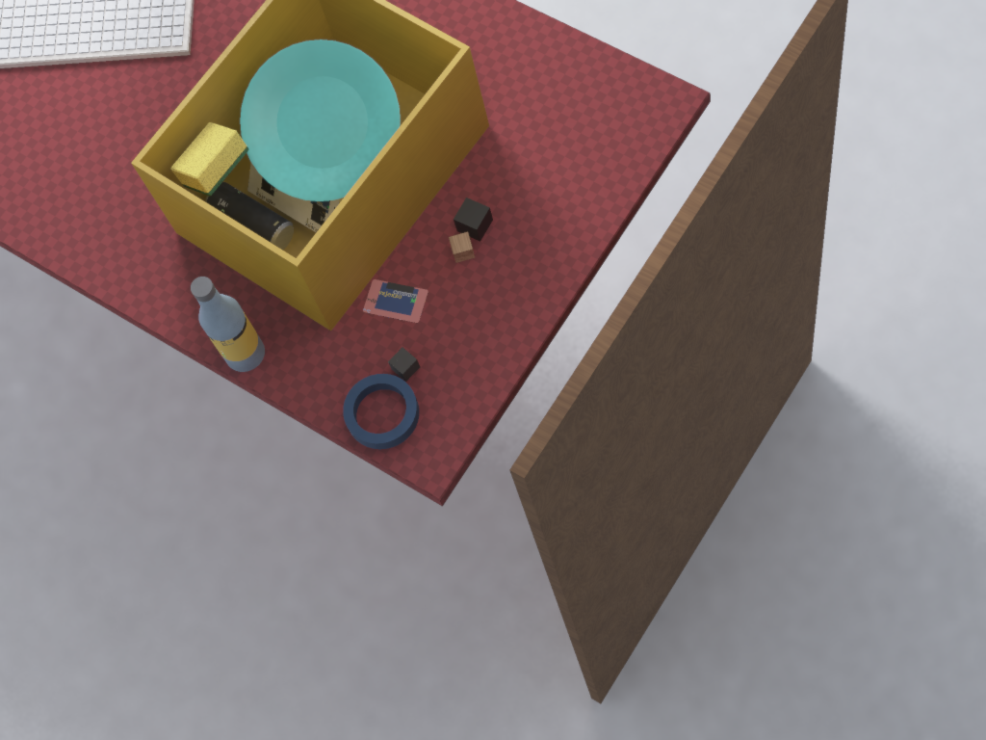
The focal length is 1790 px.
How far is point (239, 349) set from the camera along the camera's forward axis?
2532mm

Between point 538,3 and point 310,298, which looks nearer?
point 310,298

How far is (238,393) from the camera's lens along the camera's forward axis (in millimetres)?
3513

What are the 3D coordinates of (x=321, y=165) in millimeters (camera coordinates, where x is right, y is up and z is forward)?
(-247, 294, 2574)

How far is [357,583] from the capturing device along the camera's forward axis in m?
3.336

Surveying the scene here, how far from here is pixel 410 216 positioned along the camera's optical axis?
2.635 m

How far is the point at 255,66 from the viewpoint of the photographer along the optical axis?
2630 mm

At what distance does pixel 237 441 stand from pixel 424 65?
3.591 feet

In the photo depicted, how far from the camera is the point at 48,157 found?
2.783m

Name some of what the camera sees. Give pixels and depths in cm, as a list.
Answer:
- bottle (227,327): 247.0 cm

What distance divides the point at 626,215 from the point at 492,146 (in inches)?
9.26

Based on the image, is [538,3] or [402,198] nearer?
[402,198]

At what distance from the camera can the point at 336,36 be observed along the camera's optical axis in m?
2.763

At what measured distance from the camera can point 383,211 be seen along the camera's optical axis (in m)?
2.548

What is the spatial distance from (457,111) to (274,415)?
1081mm

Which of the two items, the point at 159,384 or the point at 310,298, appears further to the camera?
the point at 159,384

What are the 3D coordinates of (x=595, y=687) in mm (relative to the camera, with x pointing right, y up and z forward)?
(176, -544, 3068)

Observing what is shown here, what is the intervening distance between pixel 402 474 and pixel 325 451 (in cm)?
95.2
